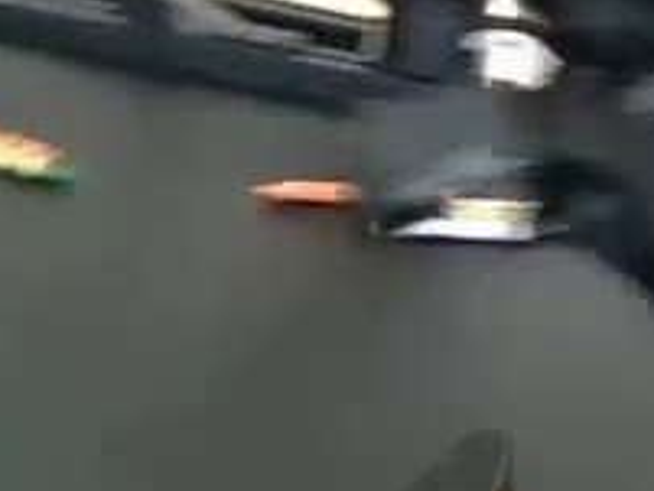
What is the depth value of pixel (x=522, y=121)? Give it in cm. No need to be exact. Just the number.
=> 23
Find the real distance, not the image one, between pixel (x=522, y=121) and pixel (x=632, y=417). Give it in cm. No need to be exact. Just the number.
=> 21
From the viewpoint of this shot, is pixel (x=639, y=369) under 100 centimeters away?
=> Yes.
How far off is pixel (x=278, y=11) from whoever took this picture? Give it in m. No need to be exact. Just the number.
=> 0.63
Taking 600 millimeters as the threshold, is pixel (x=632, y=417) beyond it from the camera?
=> No.
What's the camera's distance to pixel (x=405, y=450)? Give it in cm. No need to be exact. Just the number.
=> 38
